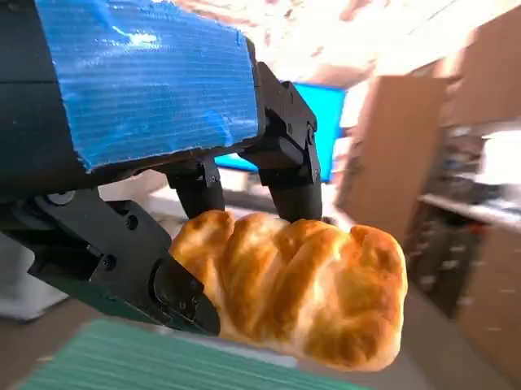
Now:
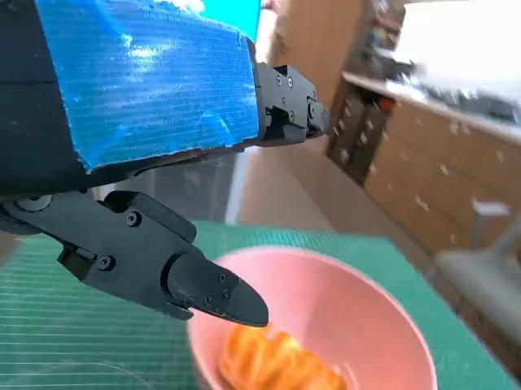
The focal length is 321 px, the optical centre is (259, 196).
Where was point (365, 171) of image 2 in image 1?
[454, 299]
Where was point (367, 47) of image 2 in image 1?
[445, 171]
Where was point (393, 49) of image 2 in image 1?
[475, 172]
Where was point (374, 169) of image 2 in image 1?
[469, 301]
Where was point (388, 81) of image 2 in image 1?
[474, 204]
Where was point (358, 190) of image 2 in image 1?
[450, 326]
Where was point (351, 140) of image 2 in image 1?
[435, 265]
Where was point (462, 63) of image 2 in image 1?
out of view
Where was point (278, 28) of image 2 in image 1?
[353, 149]
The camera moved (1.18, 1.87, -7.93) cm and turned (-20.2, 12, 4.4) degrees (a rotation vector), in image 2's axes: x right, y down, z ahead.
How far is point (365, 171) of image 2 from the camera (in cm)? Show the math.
Same point in image 1: (454, 299)
Lens distortion: small
Without the rotation = (454, 299) rotated by (20.2, -12, -4.4) degrees = (368, 168)
Disparity in x = 368 - 365 = 3 px, too small to triangulate
Estimated depth ≈ 250.1 cm
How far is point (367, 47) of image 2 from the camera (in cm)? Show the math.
Same point in image 1: (445, 171)
Lens distortion: small
Without the rotation = (445, 171) rotated by (20.2, -12, -4.4) degrees = (370, 45)
Disparity in x = 370 - 367 = 3 px, too small to triangulate
Estimated depth ≈ 284.8 cm
